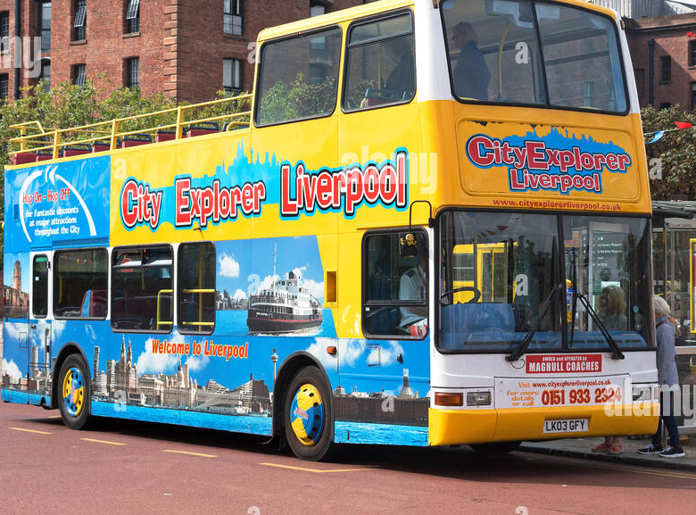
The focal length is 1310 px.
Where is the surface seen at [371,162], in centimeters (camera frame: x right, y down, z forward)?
(23, -92, 1273)

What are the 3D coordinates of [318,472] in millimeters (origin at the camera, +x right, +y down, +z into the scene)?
(-287, 2076, 12737)

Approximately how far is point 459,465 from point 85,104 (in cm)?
3224

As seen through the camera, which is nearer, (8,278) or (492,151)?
(492,151)

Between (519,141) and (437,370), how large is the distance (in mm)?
2304

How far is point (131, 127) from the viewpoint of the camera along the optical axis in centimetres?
4202

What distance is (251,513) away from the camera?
394 inches

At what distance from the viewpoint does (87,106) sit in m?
43.6

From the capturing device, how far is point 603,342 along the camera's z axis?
12.6 metres

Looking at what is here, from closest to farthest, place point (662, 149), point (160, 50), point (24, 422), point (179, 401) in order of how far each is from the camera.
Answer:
point (179, 401)
point (24, 422)
point (662, 149)
point (160, 50)

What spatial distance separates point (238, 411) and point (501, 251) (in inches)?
162

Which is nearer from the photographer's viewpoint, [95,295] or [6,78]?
[95,295]

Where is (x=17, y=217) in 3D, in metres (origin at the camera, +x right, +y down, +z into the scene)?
(-4.92, -0.60, 19.62)

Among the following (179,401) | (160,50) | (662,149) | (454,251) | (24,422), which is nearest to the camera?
(454,251)

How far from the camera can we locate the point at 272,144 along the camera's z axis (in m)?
14.2

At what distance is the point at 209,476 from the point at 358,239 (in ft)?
8.82

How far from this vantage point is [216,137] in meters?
15.2

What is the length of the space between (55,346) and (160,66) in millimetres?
38108

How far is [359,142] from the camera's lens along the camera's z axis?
12.9m

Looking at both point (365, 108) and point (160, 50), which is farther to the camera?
point (160, 50)

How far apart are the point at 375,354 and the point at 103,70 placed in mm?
46865

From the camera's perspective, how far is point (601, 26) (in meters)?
13.2

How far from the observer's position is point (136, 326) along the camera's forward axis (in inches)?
657
